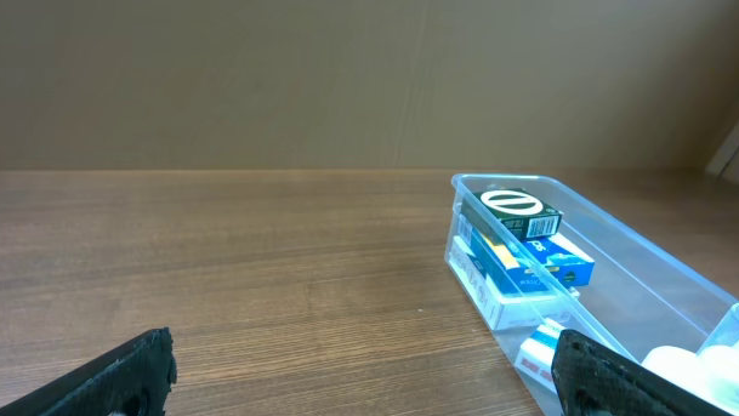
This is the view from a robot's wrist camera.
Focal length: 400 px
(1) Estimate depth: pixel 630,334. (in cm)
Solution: About 35.3 cm.
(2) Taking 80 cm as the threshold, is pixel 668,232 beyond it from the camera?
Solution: no
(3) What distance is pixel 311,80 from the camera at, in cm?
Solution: Somewhere near 56.8 cm.
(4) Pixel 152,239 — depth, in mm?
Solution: It's about 425 mm away.
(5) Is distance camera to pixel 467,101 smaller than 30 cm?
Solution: no
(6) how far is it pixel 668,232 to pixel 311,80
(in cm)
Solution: Best guess: 58.6 cm.
